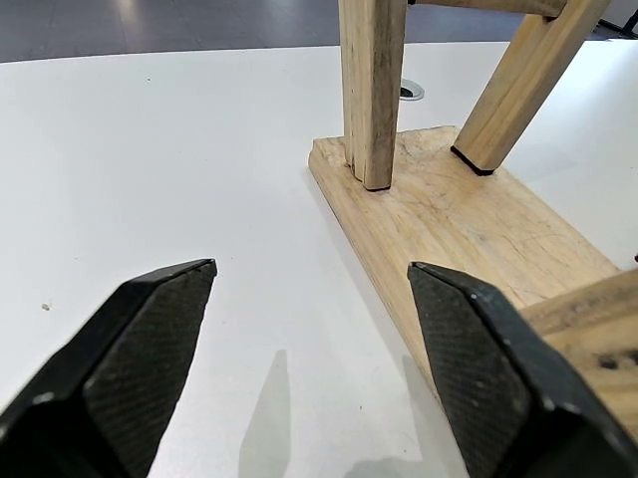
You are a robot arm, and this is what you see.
1. How far back from the lens is pixel (124, 268), in inches?
7 inches.
2. What's the z-distance of pixel (47, 288) from the camera, in inches?
7 inches.
3. Distance of pixel (168, 224) from the lens, in inches?
8 inches.
4. Tell me the distance between pixel (18, 330) and pixel (228, 238). Use inches.
5 inches.
